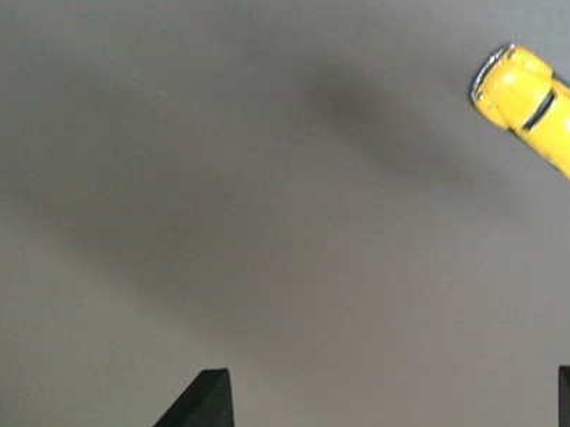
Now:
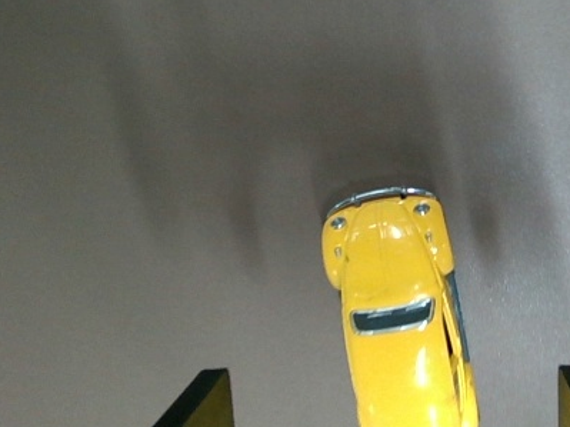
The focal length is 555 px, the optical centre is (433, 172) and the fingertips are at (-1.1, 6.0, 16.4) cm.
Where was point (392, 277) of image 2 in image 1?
[524, 97]
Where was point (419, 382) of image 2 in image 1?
out of view
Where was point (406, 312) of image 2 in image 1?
[543, 106]
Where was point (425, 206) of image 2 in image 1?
[511, 52]
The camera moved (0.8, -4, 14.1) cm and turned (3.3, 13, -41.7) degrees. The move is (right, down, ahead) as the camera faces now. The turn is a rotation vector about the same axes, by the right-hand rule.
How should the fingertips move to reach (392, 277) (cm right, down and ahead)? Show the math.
Same point in image 1: (524, 97)
Lens distortion: small
Without the rotation = (524, 97) rotated by (-3.3, -13, 41.7) degrees = (423, 162)
Shift in y = 162 - 277 = -115 px
Pixels from centre = 162 - 172 = -10 px
Depth = (focal length · move down - pixels from centre · move ahead) / shift = (555 · (-4) - (-10) · 14.1) / (-115) = (-2220 - (-141)) / (-115) = -2079 / (-115) = 18.1 cm
Right of the camera = (x - centre x) · depth / focal length = (392 - 433) · 18.1 / 555 = -1.3 cm
Down from the camera = (y - centre y) · depth / focal length = (277 - 172) · 18.1 / 555 = 3.4 cm
Offset = (right, down, depth) - fingertips = (-1.3, 3.4, 18.1) - (-1.1, 6.0, 16.4) = (-0.2, -2.6, 1.7) cm
If I closed now, would that point be between the fingertips? no
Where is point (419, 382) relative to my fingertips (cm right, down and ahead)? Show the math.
Same point in image 1: out of view, so can't triangulate
Estimated depth ≈ 17.9 cm
Right of the camera = (x - centre x) · depth / focal length = (419 - 433) · 17.9 / 555 = -0.5 cm
Down from the camera = (y - centre y) · depth / focal length = (382 - 172) · 17.9 / 555 = 6.8 cm
Offset = (right, down, depth) - fingertips = (-0.5, 6.8, 17.9) - (-1.1, 6.0, 16.4) = (0.6, 0.8, 1.5) cm
If I closed now, would that point be between the fingertips? maybe
